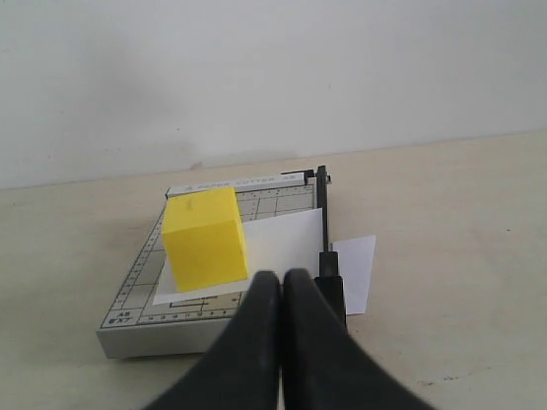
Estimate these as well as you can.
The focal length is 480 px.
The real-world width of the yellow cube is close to 62mm.
